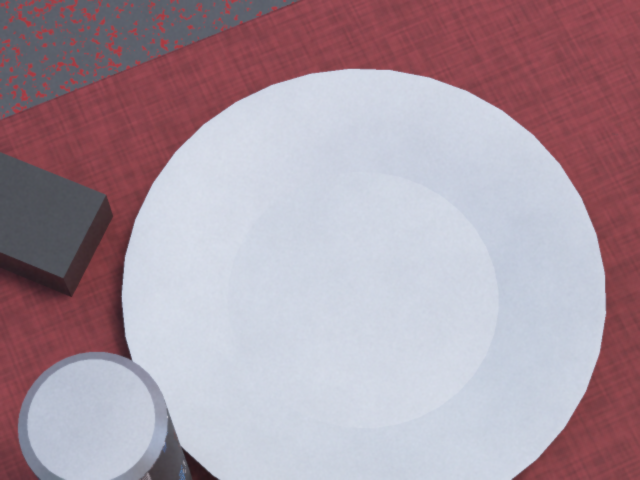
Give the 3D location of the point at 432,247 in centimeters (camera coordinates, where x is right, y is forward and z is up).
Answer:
(5.1, 72.8, -0.3)

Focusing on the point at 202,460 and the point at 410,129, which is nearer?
the point at 202,460

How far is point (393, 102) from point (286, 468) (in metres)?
0.18

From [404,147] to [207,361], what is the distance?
13.5 centimetres

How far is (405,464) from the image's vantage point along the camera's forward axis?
2.247 feet

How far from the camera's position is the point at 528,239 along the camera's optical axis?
0.72m

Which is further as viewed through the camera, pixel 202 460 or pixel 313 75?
pixel 313 75

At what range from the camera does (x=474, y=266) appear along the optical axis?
2.378 feet

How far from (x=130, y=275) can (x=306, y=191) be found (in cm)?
9.1

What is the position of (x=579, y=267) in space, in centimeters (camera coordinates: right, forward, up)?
(11.5, 71.1, -1.2)

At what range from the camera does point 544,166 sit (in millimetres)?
727

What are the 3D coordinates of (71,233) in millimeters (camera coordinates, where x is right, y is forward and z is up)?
(-109, 708, 3)

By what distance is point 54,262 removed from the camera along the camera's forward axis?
0.70 meters

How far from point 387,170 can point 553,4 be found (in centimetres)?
12.1

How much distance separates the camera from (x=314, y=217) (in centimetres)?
73.4

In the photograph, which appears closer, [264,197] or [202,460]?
[202,460]

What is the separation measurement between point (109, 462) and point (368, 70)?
25.9 cm

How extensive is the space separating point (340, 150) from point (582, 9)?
141 millimetres

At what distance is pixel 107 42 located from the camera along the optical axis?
1.80 meters

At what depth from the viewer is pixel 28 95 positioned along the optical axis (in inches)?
70.00

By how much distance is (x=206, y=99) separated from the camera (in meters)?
0.76
